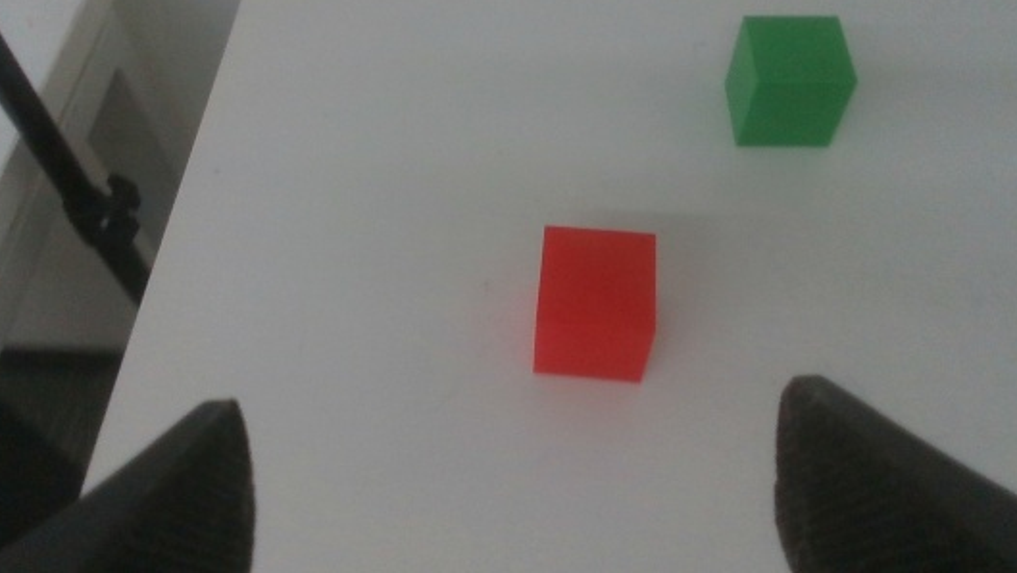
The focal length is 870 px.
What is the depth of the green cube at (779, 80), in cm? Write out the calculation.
Real size ≈ 6.8 cm
Opposite edges: (725, 80), (854, 80)
Size in pixels = 854 − 725 = 129 px
Distance = focal length × real size ÷ size in pixels = 870 × 6.8 ÷ 129 = 45.9 cm
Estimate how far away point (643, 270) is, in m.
0.363
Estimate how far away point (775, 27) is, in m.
0.442
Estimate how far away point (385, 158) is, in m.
0.467
